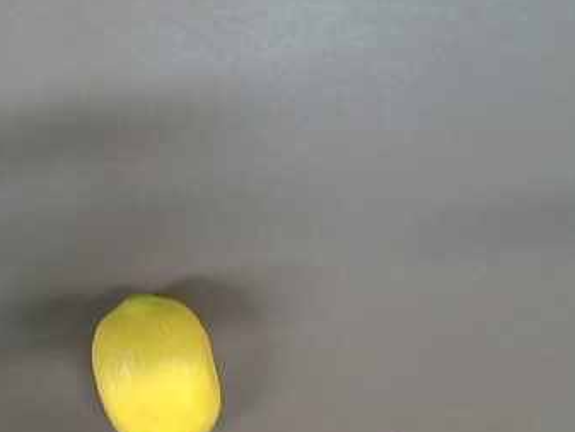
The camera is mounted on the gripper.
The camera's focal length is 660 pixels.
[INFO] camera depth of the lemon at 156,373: 30.5 cm
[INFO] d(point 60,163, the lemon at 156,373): 11.7 cm
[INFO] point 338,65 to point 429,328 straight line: 15.1 cm
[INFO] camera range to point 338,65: 33.4 cm
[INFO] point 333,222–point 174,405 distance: 12.3 cm
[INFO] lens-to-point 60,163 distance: 32.9 cm
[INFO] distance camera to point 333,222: 35.2 cm
